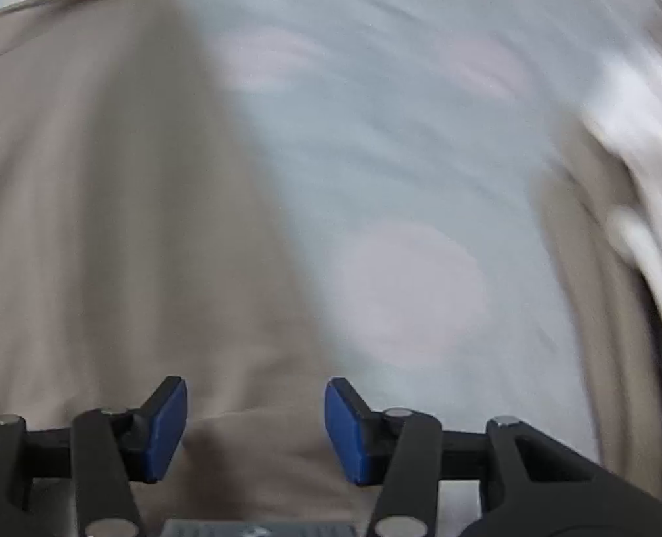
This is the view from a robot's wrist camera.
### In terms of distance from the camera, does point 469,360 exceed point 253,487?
Yep.

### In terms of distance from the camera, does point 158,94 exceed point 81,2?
Nope.

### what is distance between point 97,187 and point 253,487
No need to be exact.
167 mm.

